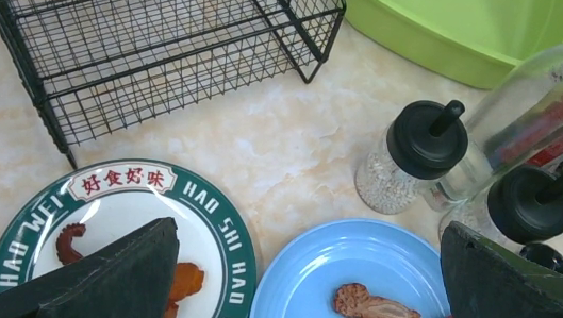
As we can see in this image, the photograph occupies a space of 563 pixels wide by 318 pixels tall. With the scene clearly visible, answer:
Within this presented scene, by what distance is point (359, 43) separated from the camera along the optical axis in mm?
536

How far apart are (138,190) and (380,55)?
0.309 m

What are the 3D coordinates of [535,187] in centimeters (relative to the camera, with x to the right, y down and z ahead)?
(20.2, 2.3, 35.3)

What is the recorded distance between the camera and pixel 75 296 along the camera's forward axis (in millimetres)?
88

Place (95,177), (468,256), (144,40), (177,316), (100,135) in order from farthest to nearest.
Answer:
(144,40) > (100,135) > (95,177) > (177,316) > (468,256)

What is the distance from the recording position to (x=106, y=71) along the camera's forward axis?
1.525 feet

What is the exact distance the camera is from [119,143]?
1.426 ft

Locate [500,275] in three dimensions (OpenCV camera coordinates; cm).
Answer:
(4.9, 2.6, 9.9)

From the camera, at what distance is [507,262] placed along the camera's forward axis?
0.102m

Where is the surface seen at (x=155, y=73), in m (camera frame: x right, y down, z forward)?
(-0.126, -0.086, 0.473)

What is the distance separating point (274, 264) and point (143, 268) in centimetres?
26.5

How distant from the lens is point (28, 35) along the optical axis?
0.468 metres

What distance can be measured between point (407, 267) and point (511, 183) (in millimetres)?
120

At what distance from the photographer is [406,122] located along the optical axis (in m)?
0.362

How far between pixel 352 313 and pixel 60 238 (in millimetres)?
247

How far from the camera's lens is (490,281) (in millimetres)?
105

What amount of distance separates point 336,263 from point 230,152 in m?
0.146

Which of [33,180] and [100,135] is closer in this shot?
[33,180]

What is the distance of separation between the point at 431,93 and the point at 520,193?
201 mm

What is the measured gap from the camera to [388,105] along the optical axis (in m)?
0.504

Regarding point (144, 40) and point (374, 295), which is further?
point (144, 40)

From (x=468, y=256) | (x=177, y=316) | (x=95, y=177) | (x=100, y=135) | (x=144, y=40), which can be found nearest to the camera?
(x=468, y=256)

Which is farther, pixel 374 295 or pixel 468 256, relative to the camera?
pixel 374 295
